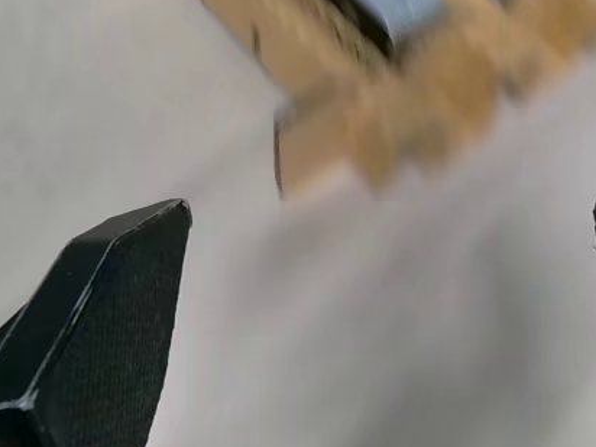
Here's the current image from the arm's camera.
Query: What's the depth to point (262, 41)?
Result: 7.9 in
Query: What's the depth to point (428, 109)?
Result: 6.6 in
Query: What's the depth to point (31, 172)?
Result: 7.8 in
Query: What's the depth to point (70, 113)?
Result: 8.2 in
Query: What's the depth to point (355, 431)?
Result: 6.1 in
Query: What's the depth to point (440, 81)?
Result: 6.7 in
